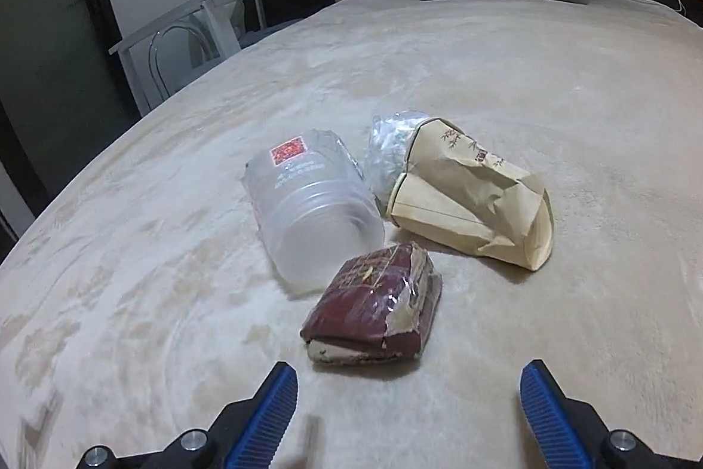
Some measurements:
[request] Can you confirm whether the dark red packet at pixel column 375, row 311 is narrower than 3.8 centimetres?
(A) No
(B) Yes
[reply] A
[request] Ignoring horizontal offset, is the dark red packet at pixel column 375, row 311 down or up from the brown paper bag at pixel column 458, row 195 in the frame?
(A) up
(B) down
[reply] B
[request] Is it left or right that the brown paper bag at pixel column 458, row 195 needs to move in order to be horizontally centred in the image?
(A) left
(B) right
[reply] A
